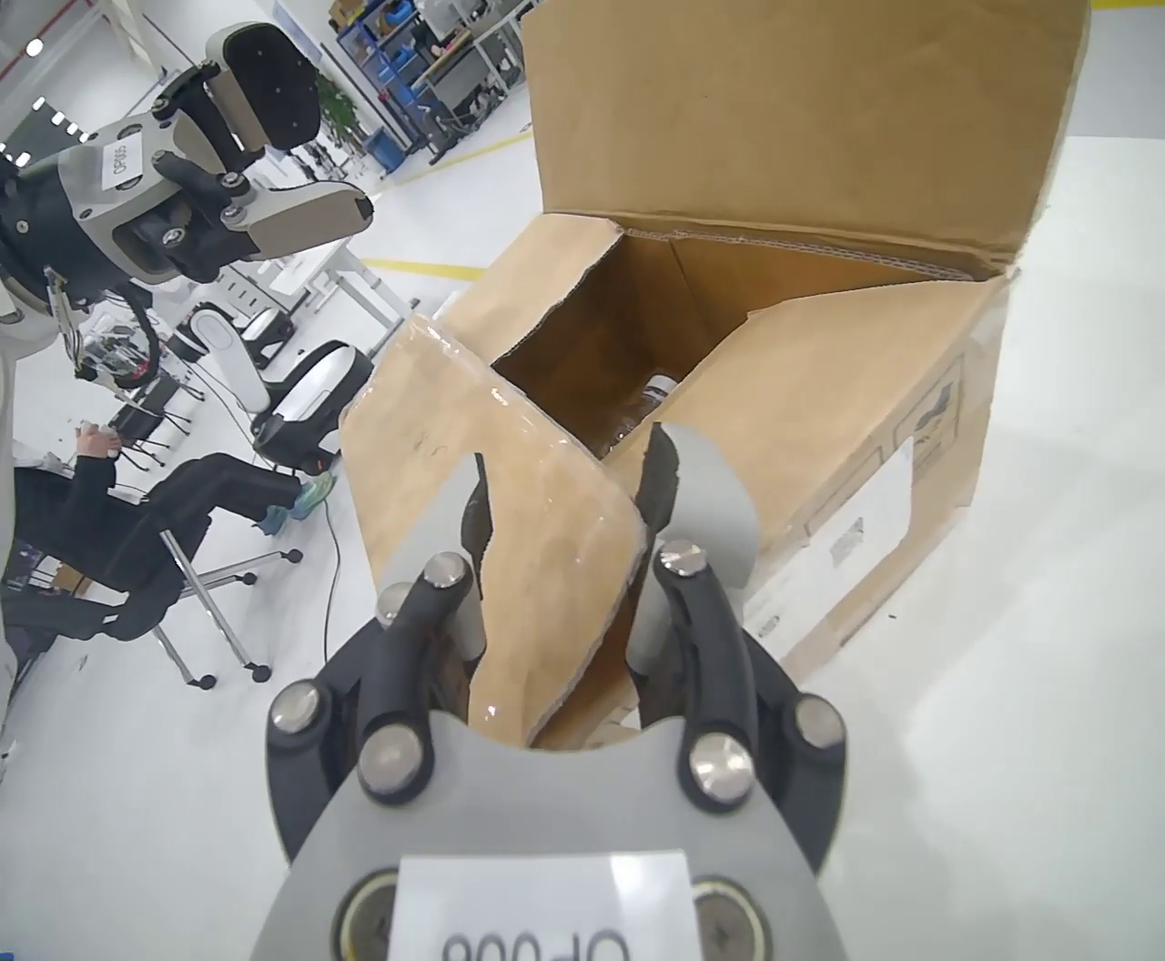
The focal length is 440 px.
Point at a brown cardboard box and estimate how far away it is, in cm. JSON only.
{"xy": [795, 201], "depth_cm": 17.3}
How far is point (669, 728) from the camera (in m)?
0.06
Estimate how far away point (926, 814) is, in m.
0.17
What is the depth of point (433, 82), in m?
4.24
